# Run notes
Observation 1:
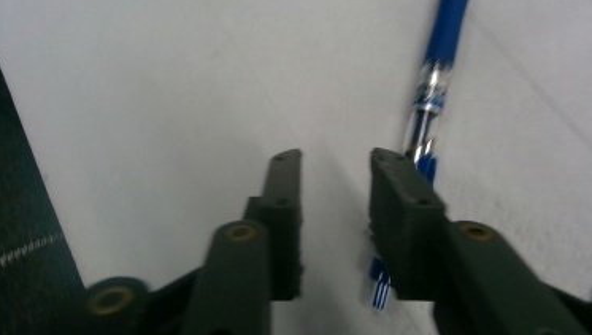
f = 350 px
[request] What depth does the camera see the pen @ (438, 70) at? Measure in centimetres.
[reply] Estimated at 13.8 cm.
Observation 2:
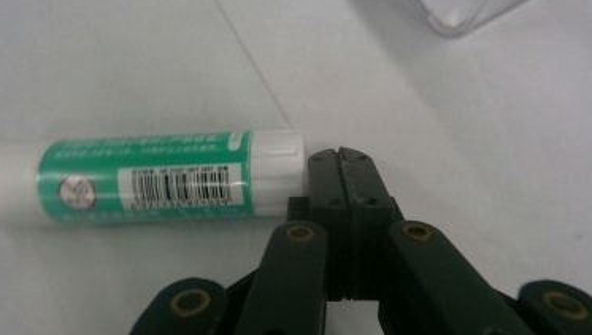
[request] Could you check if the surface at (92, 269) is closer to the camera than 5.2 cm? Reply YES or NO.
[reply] NO
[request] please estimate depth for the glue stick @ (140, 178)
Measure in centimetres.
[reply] Close to 10.3 cm.
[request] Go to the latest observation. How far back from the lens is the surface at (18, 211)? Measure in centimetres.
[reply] 10.8 cm.
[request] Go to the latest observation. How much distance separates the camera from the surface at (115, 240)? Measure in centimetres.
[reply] 11.5 cm or so.
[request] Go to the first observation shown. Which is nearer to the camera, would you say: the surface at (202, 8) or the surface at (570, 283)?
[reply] the surface at (570, 283)
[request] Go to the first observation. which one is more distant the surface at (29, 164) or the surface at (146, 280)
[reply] The farther one is the surface at (29, 164).
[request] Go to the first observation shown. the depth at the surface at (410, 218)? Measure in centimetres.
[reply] Somewhere near 7.2 cm.
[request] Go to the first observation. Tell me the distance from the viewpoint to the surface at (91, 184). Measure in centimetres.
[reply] I'd say 15.9 cm.
